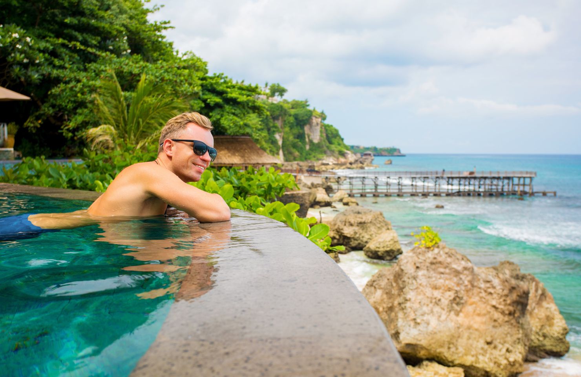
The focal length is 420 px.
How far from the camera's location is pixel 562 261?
2062 centimetres

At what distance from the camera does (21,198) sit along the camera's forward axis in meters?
4.56

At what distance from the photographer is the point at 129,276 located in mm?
1747

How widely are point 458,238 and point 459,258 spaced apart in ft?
61.0

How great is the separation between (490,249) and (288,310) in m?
23.9

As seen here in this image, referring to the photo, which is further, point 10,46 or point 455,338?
point 10,46

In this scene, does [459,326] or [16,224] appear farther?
[459,326]

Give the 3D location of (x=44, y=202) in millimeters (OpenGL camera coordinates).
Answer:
(-2535, -140, -4324)

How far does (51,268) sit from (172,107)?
882cm

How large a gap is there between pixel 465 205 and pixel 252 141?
28.1 m

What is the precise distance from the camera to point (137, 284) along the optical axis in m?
1.65

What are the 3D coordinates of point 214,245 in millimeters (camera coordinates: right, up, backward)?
(-404, -306, -2244)

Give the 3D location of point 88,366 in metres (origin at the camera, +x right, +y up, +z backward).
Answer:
(-0.52, -0.46, -1.09)

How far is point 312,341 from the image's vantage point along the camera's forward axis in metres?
1.04

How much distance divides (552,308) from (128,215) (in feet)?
31.8

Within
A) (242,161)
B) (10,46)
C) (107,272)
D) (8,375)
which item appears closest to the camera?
(8,375)

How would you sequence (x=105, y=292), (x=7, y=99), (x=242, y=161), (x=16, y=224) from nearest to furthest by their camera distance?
(x=105, y=292), (x=16, y=224), (x=7, y=99), (x=242, y=161)

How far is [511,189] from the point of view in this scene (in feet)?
164

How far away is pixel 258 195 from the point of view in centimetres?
555

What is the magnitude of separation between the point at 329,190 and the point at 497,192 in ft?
64.3

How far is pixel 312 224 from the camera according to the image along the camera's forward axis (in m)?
14.6

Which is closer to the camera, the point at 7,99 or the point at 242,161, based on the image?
the point at 7,99

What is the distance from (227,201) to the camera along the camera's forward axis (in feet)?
14.3
